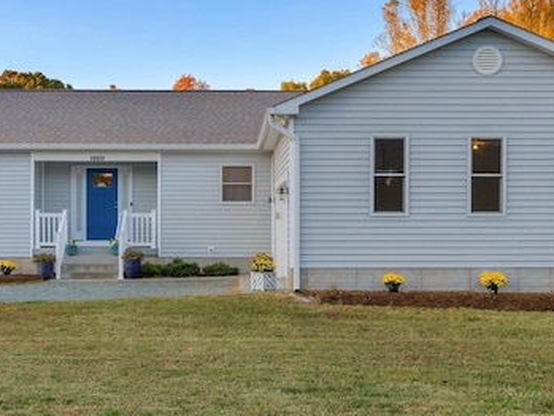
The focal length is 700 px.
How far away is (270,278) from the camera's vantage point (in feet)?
41.5

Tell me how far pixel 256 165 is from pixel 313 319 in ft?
26.2

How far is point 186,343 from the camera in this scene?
7.59 m

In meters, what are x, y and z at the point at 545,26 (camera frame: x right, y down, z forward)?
(11.64, -7.89, 31.58)

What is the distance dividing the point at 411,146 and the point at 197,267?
6160 millimetres

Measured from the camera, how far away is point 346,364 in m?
6.70

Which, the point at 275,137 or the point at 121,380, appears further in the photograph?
the point at 275,137

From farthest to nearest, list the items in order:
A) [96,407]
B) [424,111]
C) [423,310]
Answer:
1. [424,111]
2. [423,310]
3. [96,407]

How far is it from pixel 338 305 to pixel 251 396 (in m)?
5.31

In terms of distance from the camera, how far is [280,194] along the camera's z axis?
14.2 metres

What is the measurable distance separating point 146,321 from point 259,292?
3.32m

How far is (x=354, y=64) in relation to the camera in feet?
111

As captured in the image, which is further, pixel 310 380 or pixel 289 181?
pixel 289 181

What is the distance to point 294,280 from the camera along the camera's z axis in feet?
39.4

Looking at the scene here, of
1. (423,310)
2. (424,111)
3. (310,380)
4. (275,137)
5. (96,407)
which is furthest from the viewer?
(275,137)

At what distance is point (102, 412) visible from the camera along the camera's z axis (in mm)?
4908

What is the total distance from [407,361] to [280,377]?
4.79 feet

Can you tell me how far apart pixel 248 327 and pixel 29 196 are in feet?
31.0

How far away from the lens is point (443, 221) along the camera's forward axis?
40.5 feet

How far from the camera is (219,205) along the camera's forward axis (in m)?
16.8

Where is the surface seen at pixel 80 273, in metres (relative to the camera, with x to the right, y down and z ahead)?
(-4.51, 1.51, 15.90)

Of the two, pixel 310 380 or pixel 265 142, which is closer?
pixel 310 380

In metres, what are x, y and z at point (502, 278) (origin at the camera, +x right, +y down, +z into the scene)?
(3.79, 1.20, 12.02)
